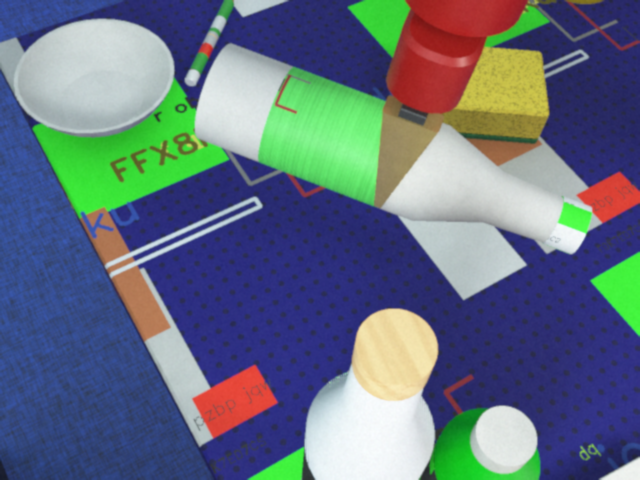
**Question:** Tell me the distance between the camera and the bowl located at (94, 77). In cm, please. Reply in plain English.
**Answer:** In this image, the depth of the bowl located at (94, 77) is roughly 64.7 centimetres.

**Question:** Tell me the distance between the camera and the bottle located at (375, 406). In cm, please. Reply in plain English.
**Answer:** In this image, the depth of the bottle located at (375, 406) is roughly 29.2 centimetres.

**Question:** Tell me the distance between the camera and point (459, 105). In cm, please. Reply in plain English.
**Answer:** In this image, the depth of point (459, 105) is roughly 60.5 centimetres.

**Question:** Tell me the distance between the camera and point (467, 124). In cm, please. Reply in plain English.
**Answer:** In this image, the depth of point (467, 124) is roughly 61.9 centimetres.

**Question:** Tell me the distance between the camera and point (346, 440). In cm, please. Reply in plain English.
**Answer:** In this image, the depth of point (346, 440) is roughly 32.4 centimetres.

